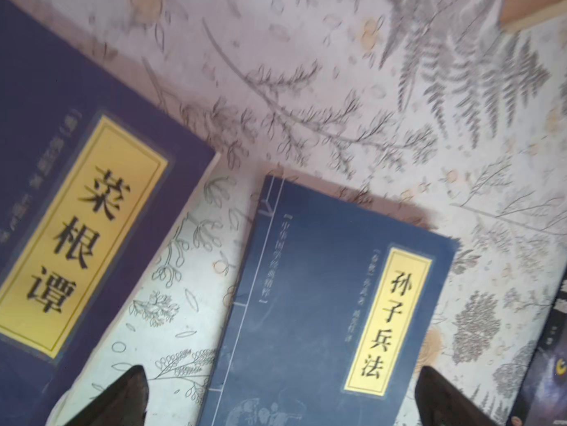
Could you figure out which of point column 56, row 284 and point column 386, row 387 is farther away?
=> That's point column 386, row 387.
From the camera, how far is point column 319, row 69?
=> Looks like 15.6 cm.
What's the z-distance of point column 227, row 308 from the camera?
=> That's 15.7 cm.
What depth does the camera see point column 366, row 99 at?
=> Point column 366, row 99 sits about 16.8 cm away.
